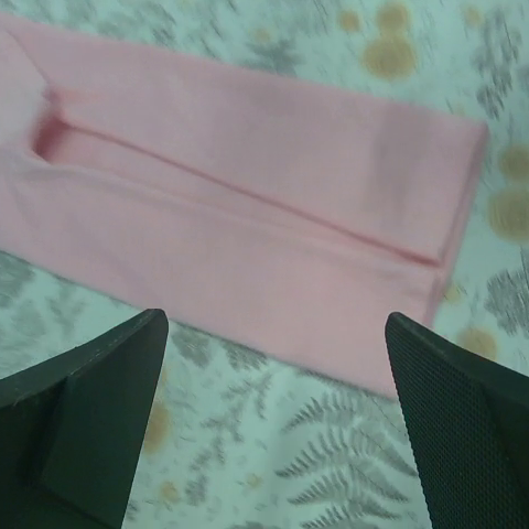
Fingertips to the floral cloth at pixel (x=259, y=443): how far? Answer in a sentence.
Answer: The gap between the jaw tips and the floral cloth at pixel (x=259, y=443) is about 20.1 centimetres.
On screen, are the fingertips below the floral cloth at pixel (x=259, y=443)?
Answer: No.
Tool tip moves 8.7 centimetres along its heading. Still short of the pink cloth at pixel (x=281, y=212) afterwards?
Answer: yes
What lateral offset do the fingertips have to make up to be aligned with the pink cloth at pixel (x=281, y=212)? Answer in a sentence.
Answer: The left-right offset of the pink cloth at pixel (x=281, y=212) with respect to the end effector is 0.4 centimetres right.
